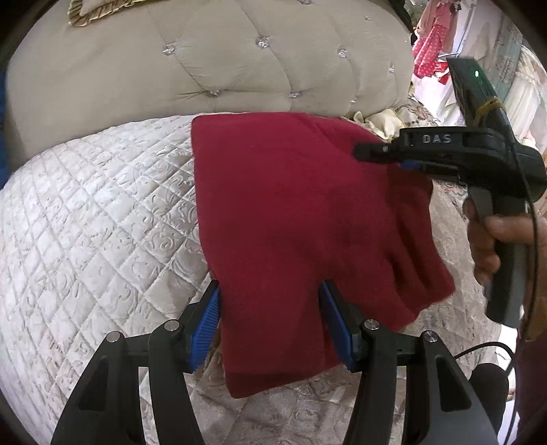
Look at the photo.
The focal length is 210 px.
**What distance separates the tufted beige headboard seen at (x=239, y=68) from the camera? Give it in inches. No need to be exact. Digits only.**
11

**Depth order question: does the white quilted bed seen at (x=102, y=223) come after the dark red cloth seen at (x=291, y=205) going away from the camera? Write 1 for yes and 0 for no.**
1

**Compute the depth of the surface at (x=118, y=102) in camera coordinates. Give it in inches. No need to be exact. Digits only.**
10

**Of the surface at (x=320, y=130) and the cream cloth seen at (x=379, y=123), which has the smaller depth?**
surface at (x=320, y=130)

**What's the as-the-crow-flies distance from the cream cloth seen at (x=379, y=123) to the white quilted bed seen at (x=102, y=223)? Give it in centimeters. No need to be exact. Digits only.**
58

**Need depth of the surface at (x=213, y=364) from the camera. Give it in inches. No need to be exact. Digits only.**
4

